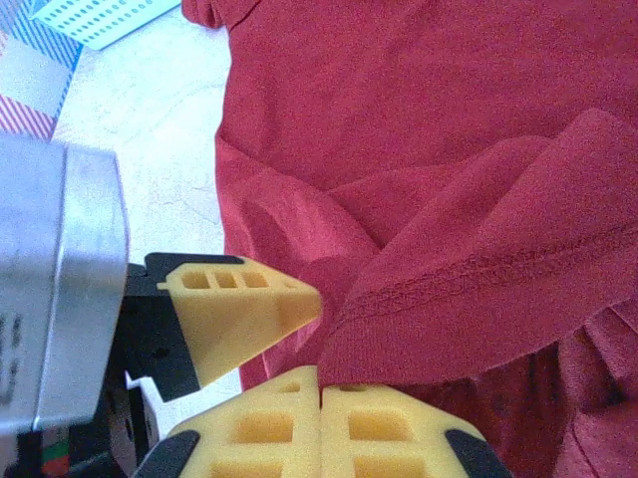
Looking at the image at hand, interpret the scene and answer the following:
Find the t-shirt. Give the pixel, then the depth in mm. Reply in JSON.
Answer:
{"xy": [469, 289], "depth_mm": 91}

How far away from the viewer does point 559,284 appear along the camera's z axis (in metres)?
0.096

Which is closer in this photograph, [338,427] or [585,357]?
[338,427]

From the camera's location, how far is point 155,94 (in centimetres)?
44.3

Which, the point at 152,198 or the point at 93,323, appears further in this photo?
the point at 152,198

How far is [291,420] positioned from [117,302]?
0.039m

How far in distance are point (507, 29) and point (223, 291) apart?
220 mm

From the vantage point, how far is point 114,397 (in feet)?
0.332

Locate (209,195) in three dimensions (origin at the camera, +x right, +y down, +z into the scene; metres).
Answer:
(-0.092, -0.039, 0.345)

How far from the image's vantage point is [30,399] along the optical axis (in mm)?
78

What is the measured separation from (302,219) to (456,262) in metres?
0.165

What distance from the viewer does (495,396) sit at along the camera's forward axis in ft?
0.542

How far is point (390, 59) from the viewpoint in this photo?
0.879 ft

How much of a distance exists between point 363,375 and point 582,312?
2.39 inches

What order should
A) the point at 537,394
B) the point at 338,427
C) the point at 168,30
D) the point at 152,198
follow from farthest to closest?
1. the point at 168,30
2. the point at 152,198
3. the point at 537,394
4. the point at 338,427

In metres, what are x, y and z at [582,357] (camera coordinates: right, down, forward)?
(0.100, 0.043, 0.144)

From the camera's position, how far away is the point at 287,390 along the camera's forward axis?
8.0cm

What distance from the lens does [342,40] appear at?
297 millimetres
